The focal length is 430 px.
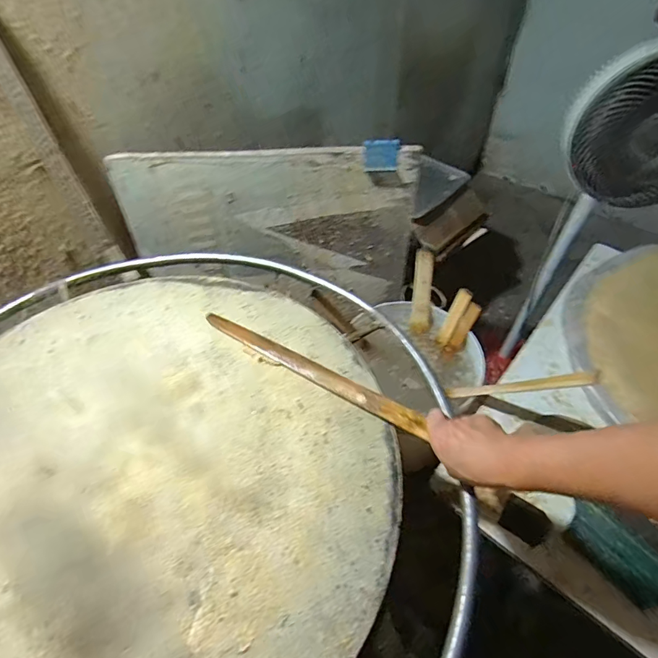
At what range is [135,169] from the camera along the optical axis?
815mm

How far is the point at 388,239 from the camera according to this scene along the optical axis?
0.979 meters

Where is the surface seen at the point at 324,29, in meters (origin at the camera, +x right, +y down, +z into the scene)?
(-0.011, -0.797, 1.141)

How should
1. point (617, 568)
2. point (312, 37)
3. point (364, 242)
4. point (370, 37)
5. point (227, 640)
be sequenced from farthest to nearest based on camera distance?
1. point (370, 37)
2. point (312, 37)
3. point (364, 242)
4. point (617, 568)
5. point (227, 640)

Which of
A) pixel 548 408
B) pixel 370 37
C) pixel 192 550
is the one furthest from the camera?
pixel 370 37

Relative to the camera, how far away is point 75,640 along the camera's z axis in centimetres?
41.9

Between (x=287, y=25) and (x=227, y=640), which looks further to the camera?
(x=287, y=25)

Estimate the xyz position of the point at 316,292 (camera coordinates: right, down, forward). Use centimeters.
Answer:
(-2.4, -7.1, 84.0)

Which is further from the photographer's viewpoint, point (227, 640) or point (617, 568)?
point (617, 568)

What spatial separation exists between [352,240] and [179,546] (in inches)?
27.75

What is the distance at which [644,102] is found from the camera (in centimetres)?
80.8

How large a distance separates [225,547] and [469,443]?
29.7 cm

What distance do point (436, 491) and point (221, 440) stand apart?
1.200ft

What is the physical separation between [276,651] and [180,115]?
3.183 feet

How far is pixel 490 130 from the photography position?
2.461 meters

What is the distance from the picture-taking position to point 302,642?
0.427 meters

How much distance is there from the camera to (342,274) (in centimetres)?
104.2

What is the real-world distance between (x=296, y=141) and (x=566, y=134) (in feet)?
2.286

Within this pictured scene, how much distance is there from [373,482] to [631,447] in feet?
0.913

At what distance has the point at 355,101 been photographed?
1.354m

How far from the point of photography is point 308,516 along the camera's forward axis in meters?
0.496

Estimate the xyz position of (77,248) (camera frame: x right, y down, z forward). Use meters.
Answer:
(-0.523, -0.167, 0.893)

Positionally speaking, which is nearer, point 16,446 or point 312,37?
point 16,446
